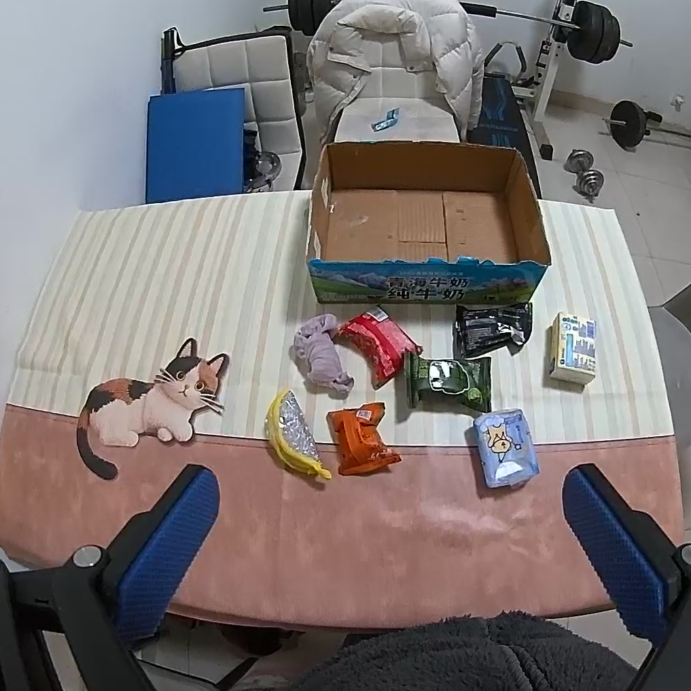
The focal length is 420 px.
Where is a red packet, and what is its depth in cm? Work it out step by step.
Pixel: (380, 346)
Opposite edges: (358, 315), (400, 370)
Size in pixels = sqrt((400 - 358)**2 + (370 - 315)**2) = 69 px
Physical size ~ 10.0 cm
Depth = focal length * physical size / size in pixels = 420 * 10.0 / 69 = 60.9 cm
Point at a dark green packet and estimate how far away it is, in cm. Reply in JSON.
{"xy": [448, 382], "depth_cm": 54.1}
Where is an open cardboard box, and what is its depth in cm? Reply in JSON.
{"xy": [427, 217], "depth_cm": 70.6}
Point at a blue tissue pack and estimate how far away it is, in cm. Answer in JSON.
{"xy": [505, 447], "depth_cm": 51.7}
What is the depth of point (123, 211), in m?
0.722
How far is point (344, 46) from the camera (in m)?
1.169
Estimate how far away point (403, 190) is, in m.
0.729
